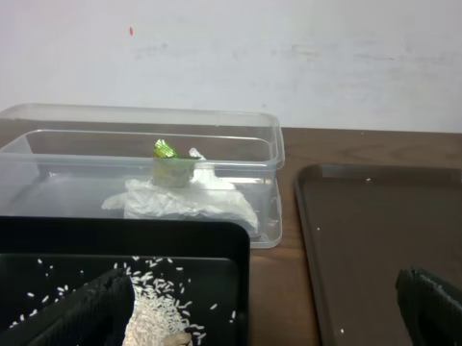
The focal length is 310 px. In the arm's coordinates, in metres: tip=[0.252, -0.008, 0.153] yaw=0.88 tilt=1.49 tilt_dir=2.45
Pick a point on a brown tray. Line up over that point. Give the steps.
Brown tray: pixel (394, 219)
Spot straight below the gripper: below the picture
Offset right in the picture: about 0.173 m
Offset up in the picture: about 0.239 m
Picture right, in the arm's axes = (cos(yaw), sin(yaw)) = (cos(0.88), sin(0.88)) = (0.637, 0.771)
Picture up, in the arm's axes = (-sin(yaw), cos(yaw)) = (-0.771, 0.637)
Move = offset right * picture right + offset up * picture up = 0.173 * (0.637, 0.771) + 0.239 * (-0.771, 0.637) = (-0.074, 0.286) m
New position = tip + move = (0.252, -0.008) + (-0.074, 0.286) = (0.178, 0.278) m
Length of the move = sqrt((-0.074)^2 + 0.286^2) = 0.295 m
Lined up before the move (within 0.02 m)? 0.295 >= 0.02, so no
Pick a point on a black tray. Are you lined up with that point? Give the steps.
Black tray: pixel (1, 243)
Spot straight below the gripper: below the picture
Offset right in the picture: about -0.248 m
Offset up in the picture: about 0.158 m
Picture right, in the arm's axes = (cos(yaw), sin(yaw)) = (cos(0.88), sin(0.88)) = (0.637, 0.771)
Picture up, in the arm's axes = (-sin(yaw), cos(yaw)) = (-0.771, 0.637)
Move = offset right * picture right + offset up * picture up = -0.248 * (0.637, 0.771) + 0.158 * (-0.771, 0.637) = (-0.280, -0.091) m
New position = tip + move = (0.252, -0.008) + (-0.280, -0.091) = (-0.028, -0.099) m
Length of the move = sqrt((-0.280)^2 + (-0.091)^2) = 0.294 m
Lined up (within 0.02 m)? 0.294 >= 0.02, so no
